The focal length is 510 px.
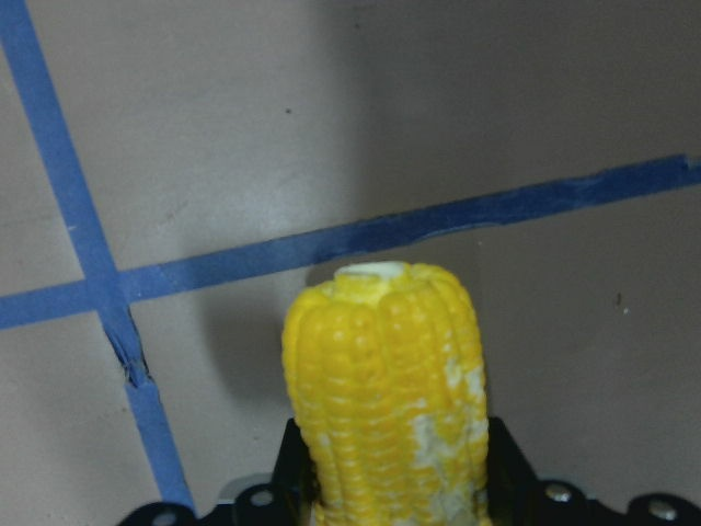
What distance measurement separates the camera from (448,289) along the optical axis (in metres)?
0.132

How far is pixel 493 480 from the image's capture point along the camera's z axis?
0.136m

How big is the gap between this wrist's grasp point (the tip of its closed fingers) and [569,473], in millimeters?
71

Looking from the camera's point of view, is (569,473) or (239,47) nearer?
(239,47)

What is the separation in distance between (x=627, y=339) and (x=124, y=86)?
176 mm

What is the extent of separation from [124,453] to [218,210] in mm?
92

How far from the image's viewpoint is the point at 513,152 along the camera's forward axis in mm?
153

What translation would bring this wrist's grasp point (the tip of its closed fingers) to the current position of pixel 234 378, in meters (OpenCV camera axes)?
(-0.052, -0.020, 0.009)

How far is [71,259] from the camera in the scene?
0.157 metres

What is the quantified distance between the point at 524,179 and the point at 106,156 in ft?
0.410

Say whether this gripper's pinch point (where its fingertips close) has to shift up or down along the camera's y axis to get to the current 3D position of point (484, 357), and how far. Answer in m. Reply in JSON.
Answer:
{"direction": "up", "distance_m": 0.026}

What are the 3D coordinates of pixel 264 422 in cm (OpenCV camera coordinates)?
(-3.0, 5.4, 17.4)

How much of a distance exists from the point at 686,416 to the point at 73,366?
0.690ft

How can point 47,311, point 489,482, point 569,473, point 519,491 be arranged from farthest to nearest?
point 569,473 > point 47,311 > point 489,482 > point 519,491

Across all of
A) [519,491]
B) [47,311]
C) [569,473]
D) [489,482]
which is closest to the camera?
[519,491]

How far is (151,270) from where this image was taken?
0.159 meters

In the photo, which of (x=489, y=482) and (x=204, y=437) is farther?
(x=204, y=437)

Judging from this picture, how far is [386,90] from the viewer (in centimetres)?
14.7

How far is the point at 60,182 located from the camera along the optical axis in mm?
151

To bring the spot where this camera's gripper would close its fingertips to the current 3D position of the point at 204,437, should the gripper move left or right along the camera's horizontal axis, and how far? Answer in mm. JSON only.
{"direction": "left", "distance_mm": 64}

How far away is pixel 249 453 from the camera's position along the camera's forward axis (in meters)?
0.177

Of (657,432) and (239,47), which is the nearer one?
(239,47)

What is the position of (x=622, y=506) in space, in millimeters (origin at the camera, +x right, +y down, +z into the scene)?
(100, 90, 188)

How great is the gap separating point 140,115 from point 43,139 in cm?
3.0

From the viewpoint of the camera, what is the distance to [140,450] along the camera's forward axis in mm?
175

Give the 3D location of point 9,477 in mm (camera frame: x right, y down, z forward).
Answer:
(-120, 74, 176)

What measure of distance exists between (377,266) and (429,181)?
0.035m
